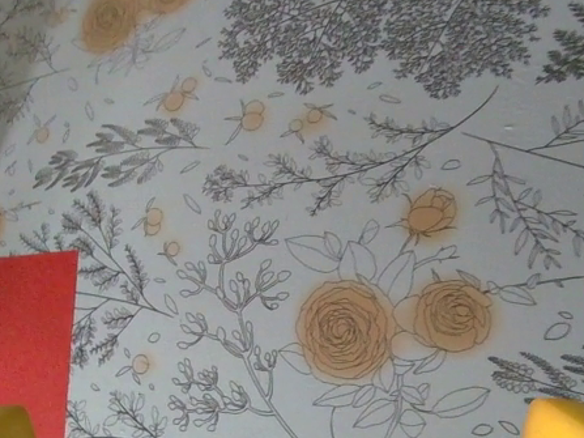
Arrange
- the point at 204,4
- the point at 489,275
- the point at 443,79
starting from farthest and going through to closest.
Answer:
1. the point at 204,4
2. the point at 443,79
3. the point at 489,275

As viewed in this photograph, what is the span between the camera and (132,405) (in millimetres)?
227

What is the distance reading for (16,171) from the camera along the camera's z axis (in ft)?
0.949

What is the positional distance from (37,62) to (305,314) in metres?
0.230

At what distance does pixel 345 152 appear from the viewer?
0.218m

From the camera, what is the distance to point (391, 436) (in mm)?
185

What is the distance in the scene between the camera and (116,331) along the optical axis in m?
0.239

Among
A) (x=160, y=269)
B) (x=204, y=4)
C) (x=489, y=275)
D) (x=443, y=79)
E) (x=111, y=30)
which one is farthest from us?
(x=111, y=30)

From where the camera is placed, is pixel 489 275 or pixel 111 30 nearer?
pixel 489 275

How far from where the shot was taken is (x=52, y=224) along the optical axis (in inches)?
10.61

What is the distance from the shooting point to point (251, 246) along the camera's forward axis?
0.224 metres

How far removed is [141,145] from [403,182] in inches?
5.29

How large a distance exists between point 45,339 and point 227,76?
16.2 centimetres

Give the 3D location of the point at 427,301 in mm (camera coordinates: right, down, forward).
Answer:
(51, 31, 192)

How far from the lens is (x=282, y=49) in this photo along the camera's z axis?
0.242 meters

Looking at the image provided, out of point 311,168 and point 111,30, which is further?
point 111,30

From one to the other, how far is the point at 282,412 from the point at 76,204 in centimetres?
15.4

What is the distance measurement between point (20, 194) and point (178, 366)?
0.475 ft

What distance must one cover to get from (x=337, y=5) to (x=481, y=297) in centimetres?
14.4

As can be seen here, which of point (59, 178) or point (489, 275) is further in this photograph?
point (59, 178)

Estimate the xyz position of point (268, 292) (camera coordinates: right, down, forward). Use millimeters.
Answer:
(-10, 31, 216)

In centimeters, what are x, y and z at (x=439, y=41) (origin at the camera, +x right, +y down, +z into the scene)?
(6.1, -7.3, 21.4)

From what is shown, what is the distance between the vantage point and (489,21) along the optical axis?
0.209m
